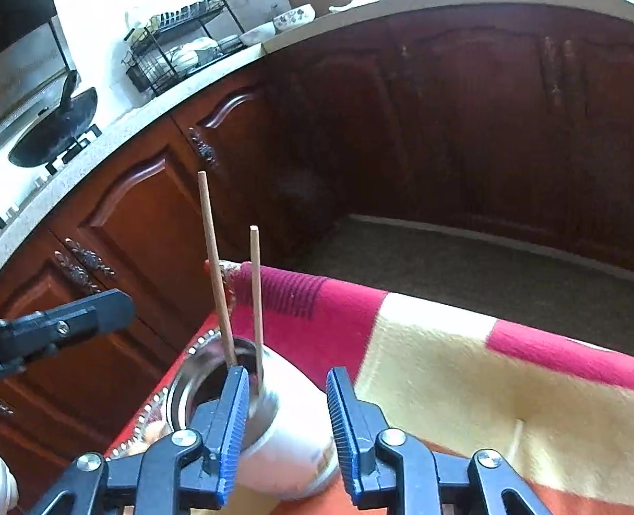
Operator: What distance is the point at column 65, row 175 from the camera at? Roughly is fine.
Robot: about 51 cm
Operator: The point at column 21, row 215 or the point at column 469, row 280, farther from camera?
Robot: the point at column 469, row 280
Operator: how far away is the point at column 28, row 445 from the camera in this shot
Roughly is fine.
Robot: about 46 cm
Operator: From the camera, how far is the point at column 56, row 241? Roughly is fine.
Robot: about 53 cm
